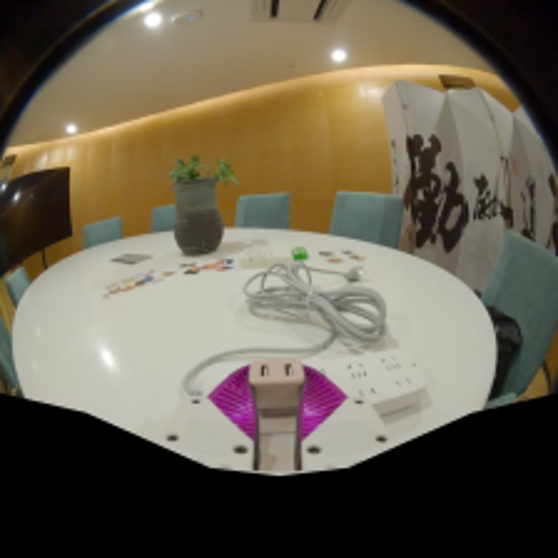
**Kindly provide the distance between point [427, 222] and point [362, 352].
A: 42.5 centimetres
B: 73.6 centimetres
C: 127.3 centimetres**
C: 127.3 centimetres

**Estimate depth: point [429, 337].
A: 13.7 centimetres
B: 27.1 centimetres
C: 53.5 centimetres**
B: 27.1 centimetres

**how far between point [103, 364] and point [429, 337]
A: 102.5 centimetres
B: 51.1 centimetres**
B: 51.1 centimetres

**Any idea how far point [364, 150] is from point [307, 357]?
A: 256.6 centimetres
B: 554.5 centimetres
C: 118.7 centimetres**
A: 256.6 centimetres

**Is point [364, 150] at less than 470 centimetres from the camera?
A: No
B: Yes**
B: Yes

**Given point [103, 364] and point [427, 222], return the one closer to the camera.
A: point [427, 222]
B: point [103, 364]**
B: point [103, 364]

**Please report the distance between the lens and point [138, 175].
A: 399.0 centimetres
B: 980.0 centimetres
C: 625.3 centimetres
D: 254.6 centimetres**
D: 254.6 centimetres

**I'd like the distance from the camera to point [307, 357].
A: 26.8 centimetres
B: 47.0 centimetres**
A: 26.8 centimetres

